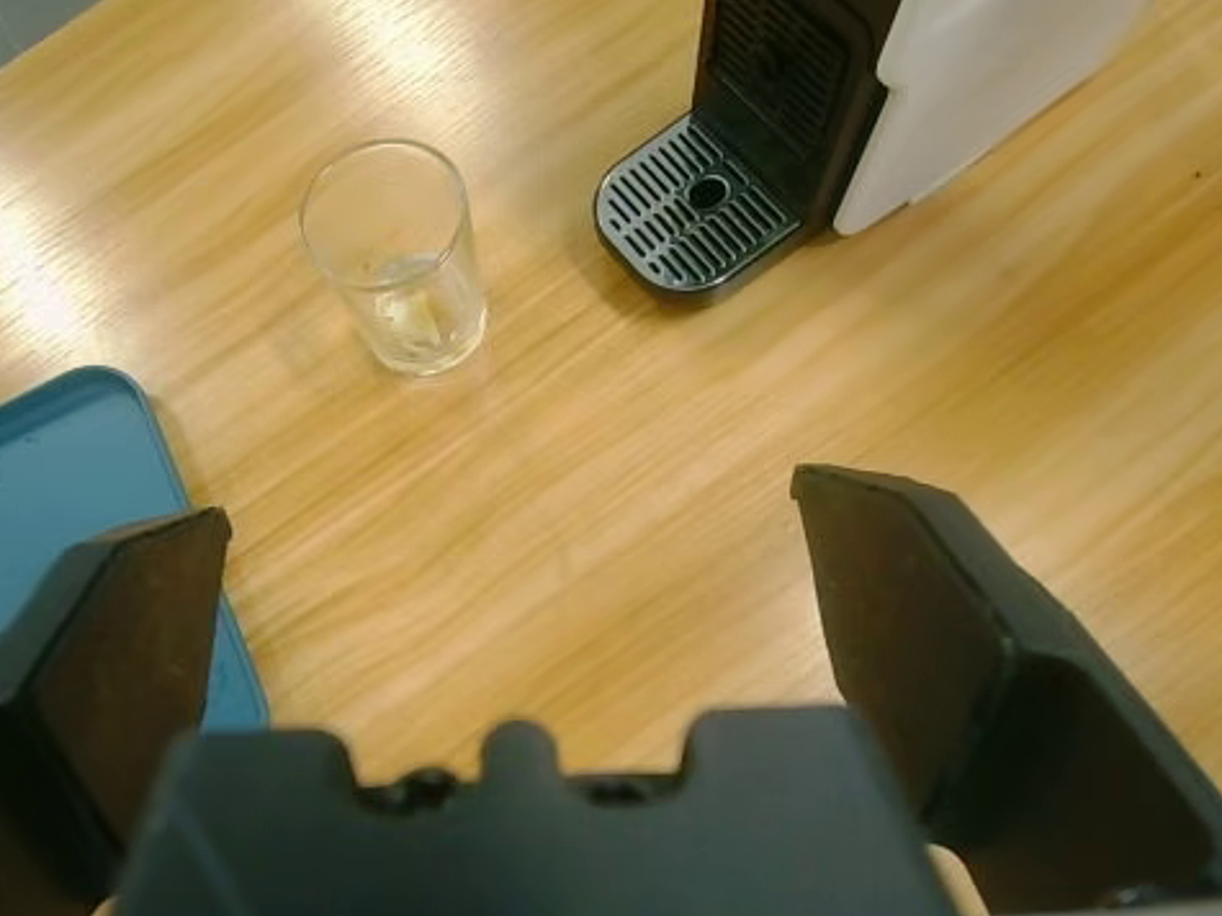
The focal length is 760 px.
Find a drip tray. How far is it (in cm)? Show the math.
Location: (683, 207)
Opposite edges: (633, 270), (740, 163)
Apparent span = √((740 - 633)² + (270 - 163)²) = 151 px
Real span ≈ 7.6 cm
Depth = focal length · real span / apparent span = 760 · 7.6 / 151 = 38.3 cm
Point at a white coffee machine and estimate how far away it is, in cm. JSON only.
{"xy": [893, 32], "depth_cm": 25.6}
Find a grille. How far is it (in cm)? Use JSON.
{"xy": [780, 57], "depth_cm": 30.4}
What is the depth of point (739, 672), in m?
0.340
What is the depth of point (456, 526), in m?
0.371
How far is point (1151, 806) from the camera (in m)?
0.064
